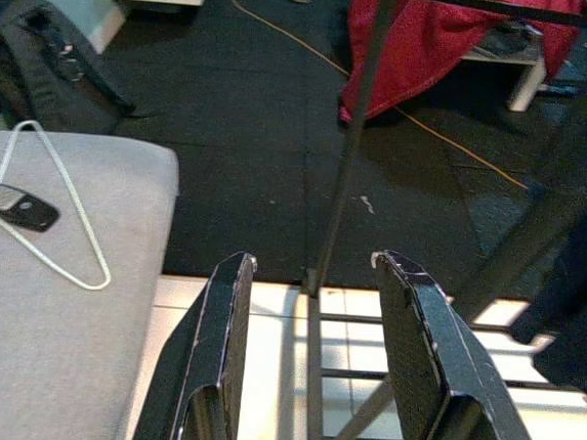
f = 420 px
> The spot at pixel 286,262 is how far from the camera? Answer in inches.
39.4 inches
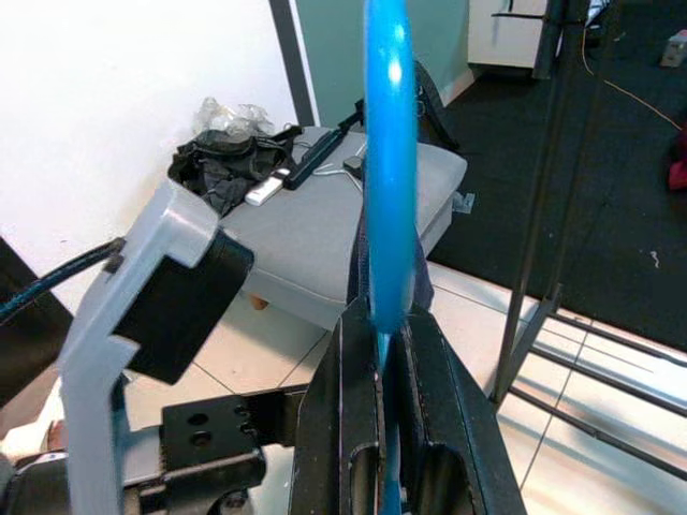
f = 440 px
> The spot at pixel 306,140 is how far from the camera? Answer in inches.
46.7 inches
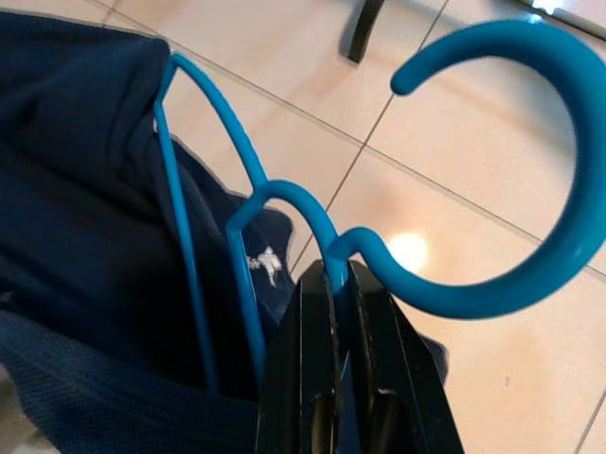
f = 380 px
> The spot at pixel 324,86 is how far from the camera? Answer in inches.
29.3 inches
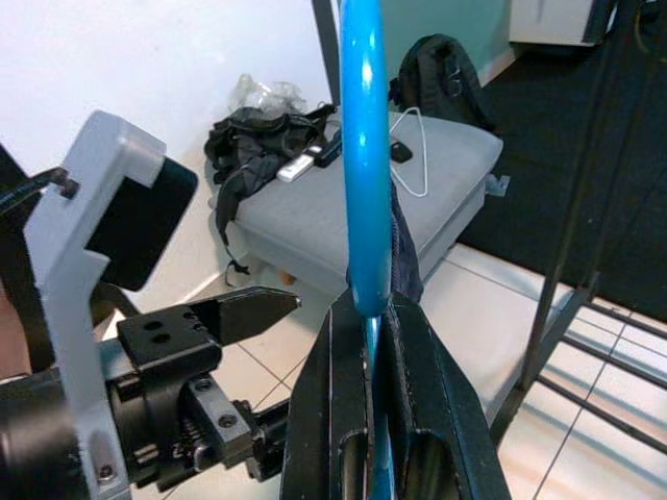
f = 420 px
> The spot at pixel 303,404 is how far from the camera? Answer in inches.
2.8 inches
